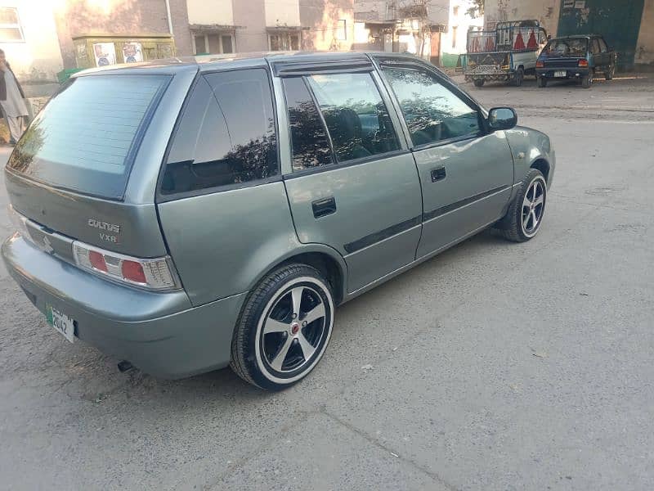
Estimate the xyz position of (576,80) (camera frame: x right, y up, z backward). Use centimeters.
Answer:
(928, 612, -1867)

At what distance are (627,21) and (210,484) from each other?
26794 millimetres

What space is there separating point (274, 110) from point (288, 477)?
6.02 feet

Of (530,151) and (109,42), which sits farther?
(109,42)

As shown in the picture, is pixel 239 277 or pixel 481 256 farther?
pixel 481 256

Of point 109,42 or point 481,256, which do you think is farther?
point 109,42

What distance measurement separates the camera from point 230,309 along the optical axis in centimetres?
249

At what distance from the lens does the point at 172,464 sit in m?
2.37

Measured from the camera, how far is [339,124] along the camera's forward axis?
3.07 metres

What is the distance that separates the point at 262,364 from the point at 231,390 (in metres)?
0.34

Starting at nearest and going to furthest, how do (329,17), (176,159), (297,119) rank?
(176,159)
(297,119)
(329,17)

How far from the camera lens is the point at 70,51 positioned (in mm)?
15688

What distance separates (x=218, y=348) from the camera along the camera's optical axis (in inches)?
99.0

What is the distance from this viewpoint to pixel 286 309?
2.83 metres

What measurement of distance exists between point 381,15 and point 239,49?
19418 mm

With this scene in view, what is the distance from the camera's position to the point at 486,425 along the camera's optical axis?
2525 millimetres

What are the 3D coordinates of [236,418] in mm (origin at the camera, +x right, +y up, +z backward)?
(-479, -917, -2666)

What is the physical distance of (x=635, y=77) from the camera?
21078 millimetres

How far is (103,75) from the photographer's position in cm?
285

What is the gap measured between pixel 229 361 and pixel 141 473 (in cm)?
64

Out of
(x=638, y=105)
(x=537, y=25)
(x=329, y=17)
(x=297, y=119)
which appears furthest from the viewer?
(x=329, y=17)

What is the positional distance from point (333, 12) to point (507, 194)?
23.1 meters

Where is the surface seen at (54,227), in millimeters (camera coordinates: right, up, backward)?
(-1418, 96, -2613)
